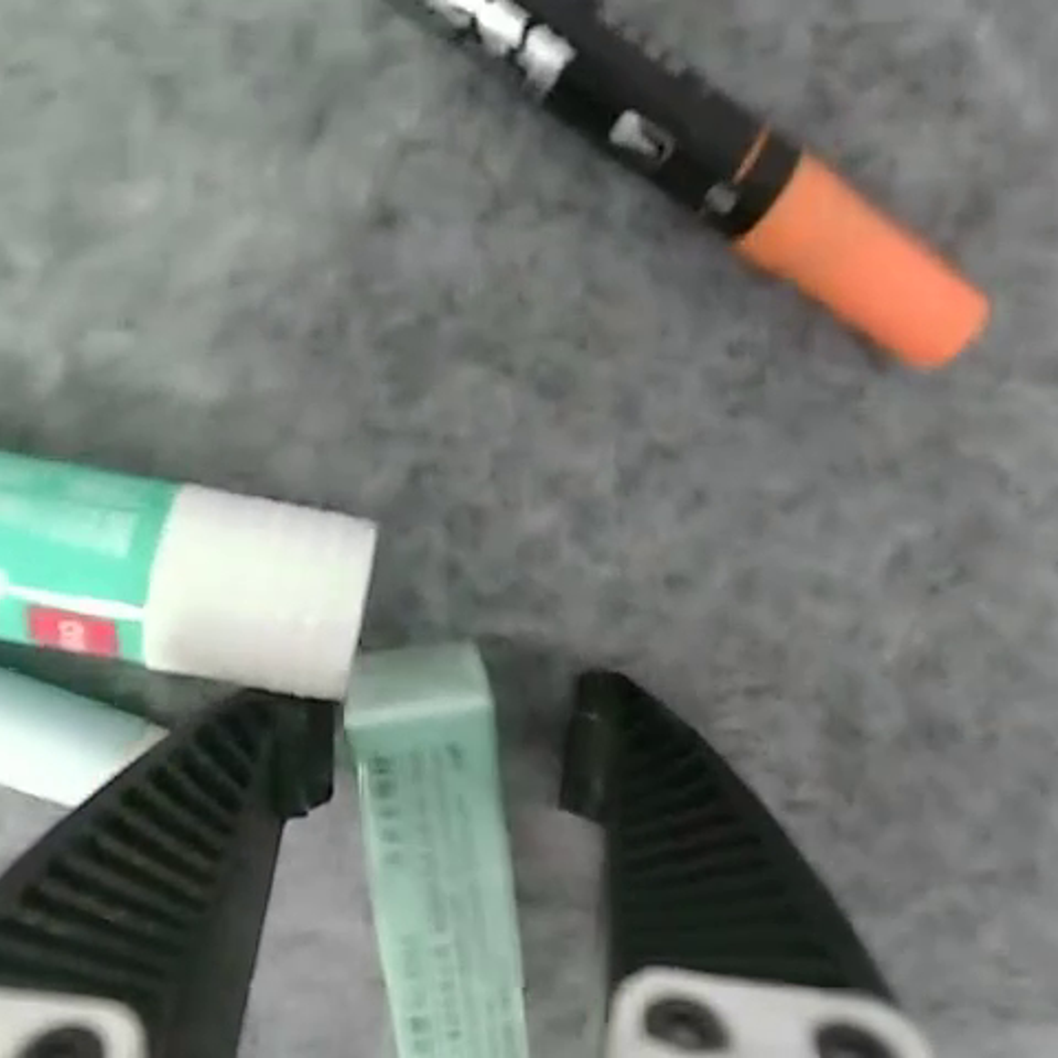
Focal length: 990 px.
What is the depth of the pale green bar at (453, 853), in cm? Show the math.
Physical size ≈ 1.7 cm
Opposite edges: (364, 863), (511, 847)
Size in the image = √((511 - 364)² + (863 - 847)²) = 148 px
Depth = focal length · physical size / size in the image = 990 · 1.7 / 148 = 11.4 cm
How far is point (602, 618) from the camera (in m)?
0.118
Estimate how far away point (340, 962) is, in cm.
13.2
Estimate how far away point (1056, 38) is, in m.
0.099
